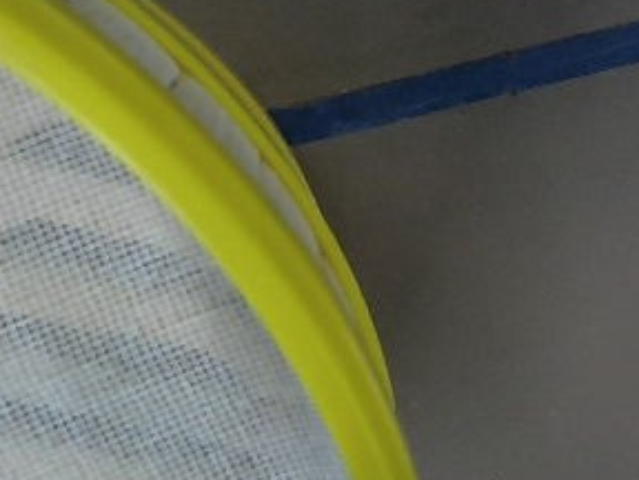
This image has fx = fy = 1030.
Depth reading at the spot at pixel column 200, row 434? 15.7 cm.
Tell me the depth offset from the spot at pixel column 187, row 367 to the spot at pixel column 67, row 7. -3.3 cm.
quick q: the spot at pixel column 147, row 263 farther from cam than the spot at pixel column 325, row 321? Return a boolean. True
